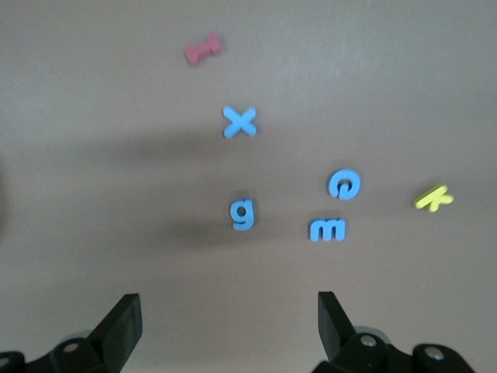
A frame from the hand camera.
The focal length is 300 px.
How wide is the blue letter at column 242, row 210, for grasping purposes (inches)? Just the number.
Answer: 0.9
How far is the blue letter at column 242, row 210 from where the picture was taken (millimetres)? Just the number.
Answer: 321
